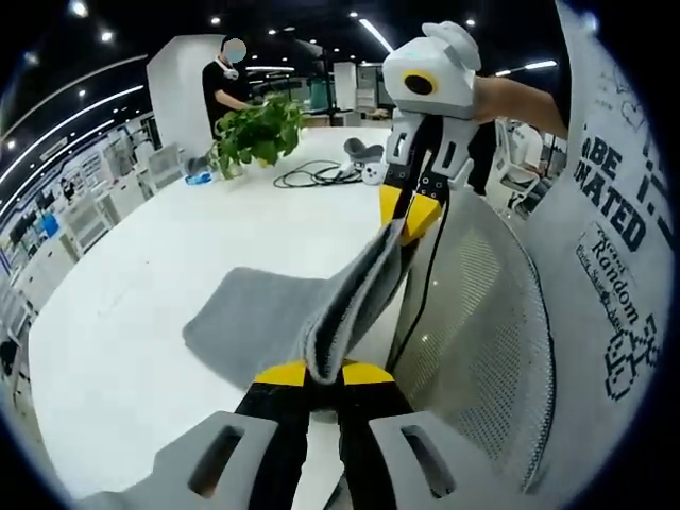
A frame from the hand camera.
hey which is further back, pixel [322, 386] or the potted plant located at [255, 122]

potted plant located at [255, 122]

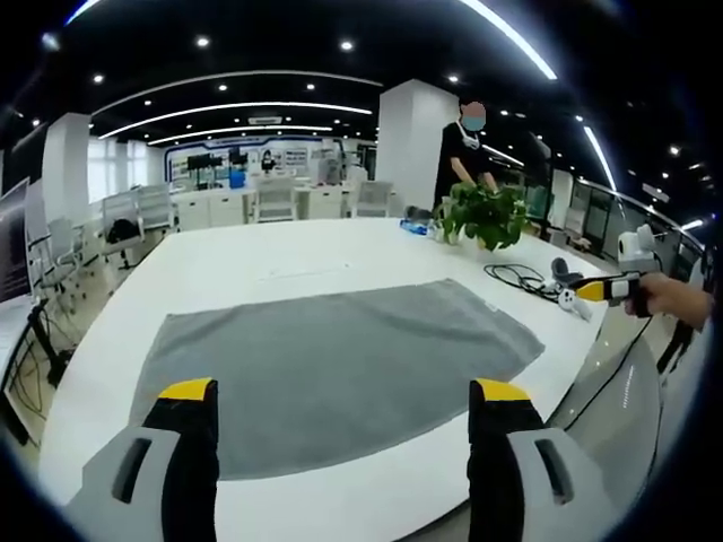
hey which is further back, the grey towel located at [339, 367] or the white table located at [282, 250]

white table

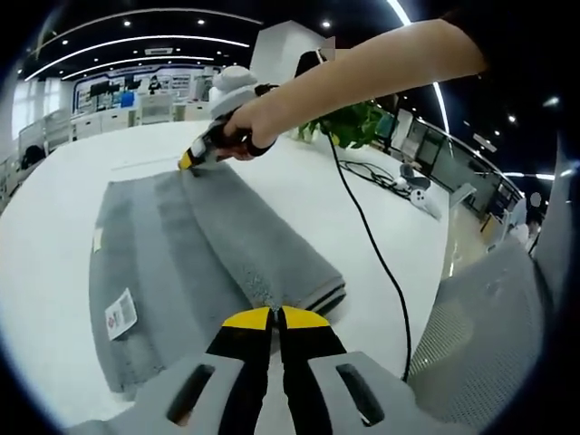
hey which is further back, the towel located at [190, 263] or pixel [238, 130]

pixel [238, 130]

